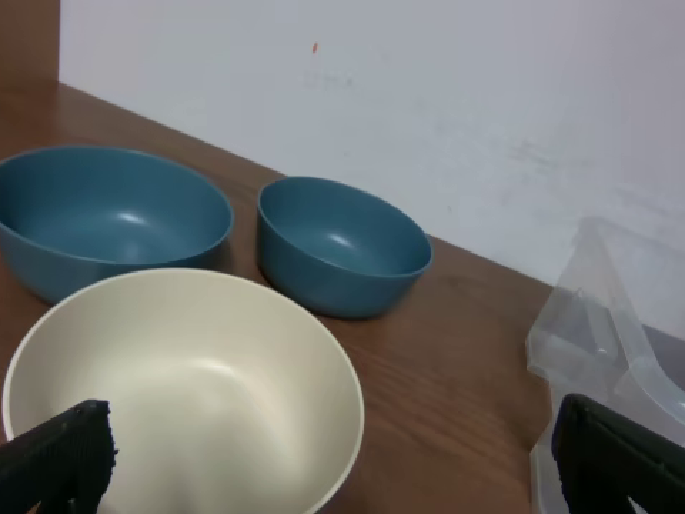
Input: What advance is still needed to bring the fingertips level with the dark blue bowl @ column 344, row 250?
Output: ~0.383 meters
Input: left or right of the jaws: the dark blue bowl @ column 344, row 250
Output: right
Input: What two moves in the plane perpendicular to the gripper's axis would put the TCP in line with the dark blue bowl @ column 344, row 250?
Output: right: 0.022 meters and down: 0.141 meters
